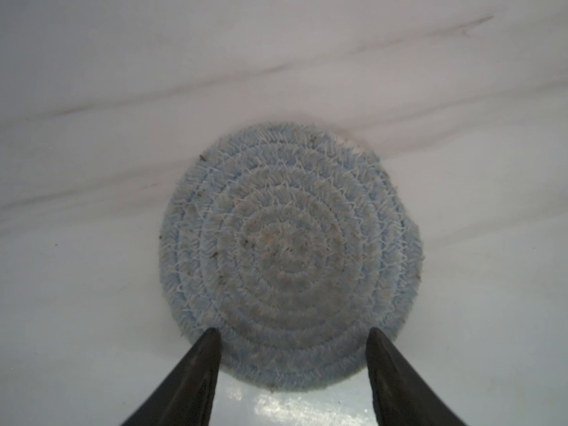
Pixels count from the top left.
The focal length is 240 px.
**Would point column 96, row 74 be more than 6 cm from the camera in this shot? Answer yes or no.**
yes

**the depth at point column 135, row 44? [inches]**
4.1

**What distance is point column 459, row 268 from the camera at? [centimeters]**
10.3

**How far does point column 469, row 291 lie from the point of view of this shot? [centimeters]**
10.3

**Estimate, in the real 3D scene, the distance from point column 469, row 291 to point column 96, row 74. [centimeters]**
18.6

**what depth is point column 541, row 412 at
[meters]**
0.104

